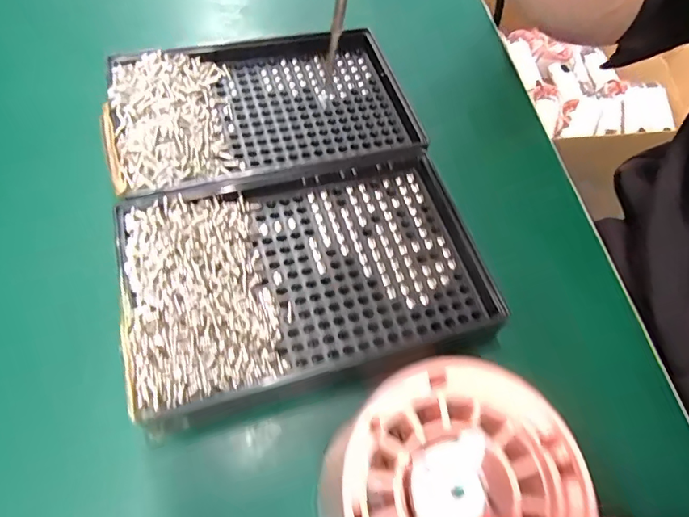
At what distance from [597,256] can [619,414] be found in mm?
72

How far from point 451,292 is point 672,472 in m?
0.10

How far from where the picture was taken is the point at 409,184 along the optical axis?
0.23 m

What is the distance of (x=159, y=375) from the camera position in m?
0.17

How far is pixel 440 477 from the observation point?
0.13 m

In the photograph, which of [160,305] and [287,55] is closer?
[160,305]

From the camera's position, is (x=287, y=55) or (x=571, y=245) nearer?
(x=571, y=245)

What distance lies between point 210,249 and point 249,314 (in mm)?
30

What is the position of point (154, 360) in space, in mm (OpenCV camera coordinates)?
(-64, 34, 168)

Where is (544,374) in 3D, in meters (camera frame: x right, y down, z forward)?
(0.085, 0.049, 0.213)

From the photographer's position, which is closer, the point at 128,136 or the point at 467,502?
the point at 467,502

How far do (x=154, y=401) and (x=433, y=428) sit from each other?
9.0 centimetres

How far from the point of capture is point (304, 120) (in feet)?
0.79

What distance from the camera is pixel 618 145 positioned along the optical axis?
0.70 m

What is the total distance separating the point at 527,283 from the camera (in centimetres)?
23.5

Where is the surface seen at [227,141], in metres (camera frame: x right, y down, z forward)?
(-0.053, -0.053, 0.229)

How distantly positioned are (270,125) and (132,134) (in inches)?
2.43

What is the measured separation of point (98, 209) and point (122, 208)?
11.73 inches

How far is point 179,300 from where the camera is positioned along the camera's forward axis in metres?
0.18

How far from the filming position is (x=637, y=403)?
19.3 centimetres

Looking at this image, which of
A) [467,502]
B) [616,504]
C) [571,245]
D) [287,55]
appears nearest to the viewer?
[467,502]

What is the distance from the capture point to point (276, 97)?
248 mm

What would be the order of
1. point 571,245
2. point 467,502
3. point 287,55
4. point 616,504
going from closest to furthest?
point 467,502 < point 616,504 < point 571,245 < point 287,55
